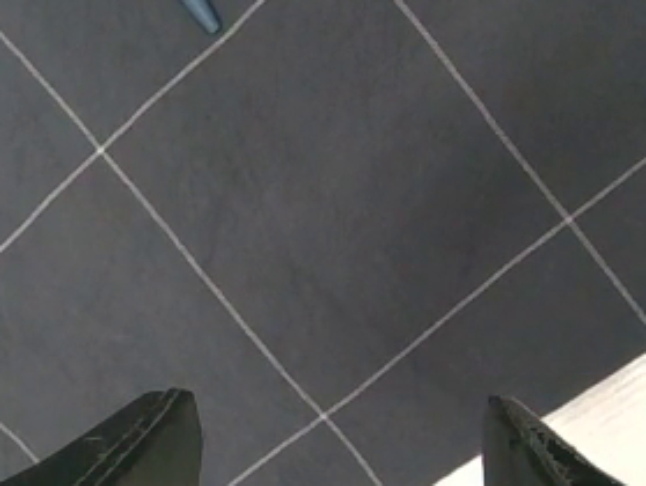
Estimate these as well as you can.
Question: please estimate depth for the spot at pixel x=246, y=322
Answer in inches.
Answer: 10.1

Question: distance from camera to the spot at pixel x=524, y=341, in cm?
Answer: 24.3

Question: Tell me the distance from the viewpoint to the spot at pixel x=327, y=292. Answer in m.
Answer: 0.250

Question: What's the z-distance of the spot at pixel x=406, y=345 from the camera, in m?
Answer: 0.249

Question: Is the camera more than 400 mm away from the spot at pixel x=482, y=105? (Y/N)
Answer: N

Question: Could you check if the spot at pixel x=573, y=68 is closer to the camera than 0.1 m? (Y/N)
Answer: N

